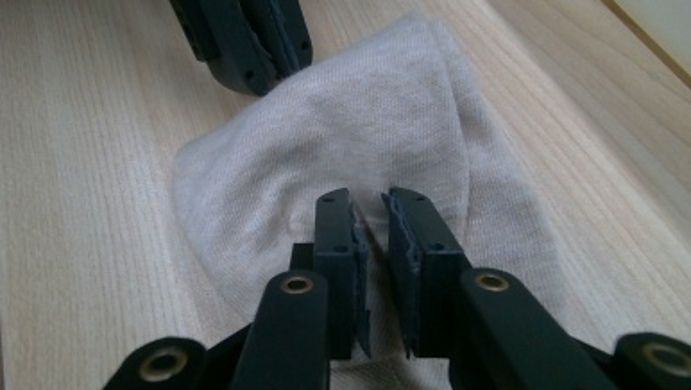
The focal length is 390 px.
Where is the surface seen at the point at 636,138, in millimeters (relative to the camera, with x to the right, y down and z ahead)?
(100, -19, 135)

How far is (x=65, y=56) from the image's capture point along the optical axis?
154 millimetres

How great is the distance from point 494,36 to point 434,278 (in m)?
0.123

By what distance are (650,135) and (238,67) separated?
0.140 metres

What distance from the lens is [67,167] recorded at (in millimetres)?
133

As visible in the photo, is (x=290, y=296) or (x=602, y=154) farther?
(x=602, y=154)

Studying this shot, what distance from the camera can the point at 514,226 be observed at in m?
0.101

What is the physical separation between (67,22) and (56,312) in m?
0.124

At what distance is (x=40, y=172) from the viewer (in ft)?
0.434

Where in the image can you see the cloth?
(360, 122)

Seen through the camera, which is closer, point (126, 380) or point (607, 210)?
point (126, 380)

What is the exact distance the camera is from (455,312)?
0.070 m

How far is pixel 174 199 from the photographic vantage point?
4.95 inches

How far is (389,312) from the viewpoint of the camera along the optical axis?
0.300 feet

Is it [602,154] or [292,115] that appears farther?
[602,154]

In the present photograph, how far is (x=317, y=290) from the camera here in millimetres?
62

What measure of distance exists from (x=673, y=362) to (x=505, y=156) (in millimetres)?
64

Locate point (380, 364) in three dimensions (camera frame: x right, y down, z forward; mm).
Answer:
(8, 41, 93)
